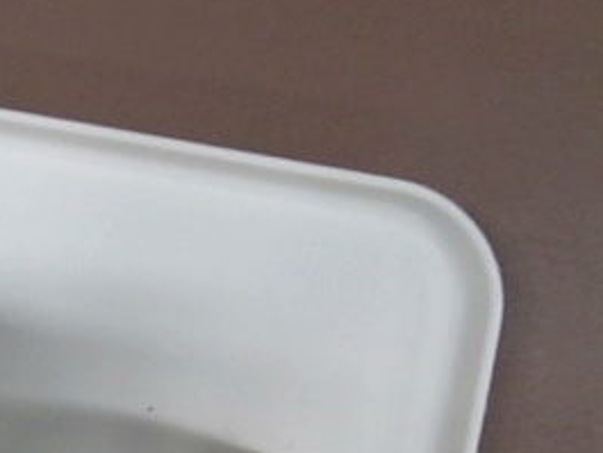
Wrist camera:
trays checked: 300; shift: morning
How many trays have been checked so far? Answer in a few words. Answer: 300 trays
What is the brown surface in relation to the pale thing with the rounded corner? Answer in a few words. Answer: underneath and around it
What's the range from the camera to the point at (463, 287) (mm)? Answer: around 250 millimetres
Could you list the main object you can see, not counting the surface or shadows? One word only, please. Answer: tray
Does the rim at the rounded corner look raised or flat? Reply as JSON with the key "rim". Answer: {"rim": "raised"}
